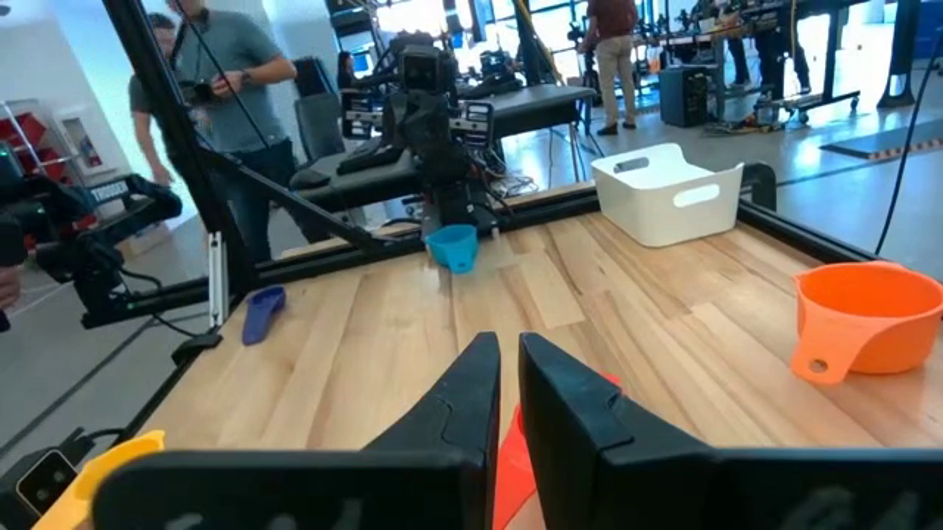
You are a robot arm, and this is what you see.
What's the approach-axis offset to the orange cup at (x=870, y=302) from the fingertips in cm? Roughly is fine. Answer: 24 cm.
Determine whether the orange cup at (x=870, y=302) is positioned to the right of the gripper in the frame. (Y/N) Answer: Y.
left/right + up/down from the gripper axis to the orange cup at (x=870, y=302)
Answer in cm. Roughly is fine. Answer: Right 31 cm, then down 10 cm.
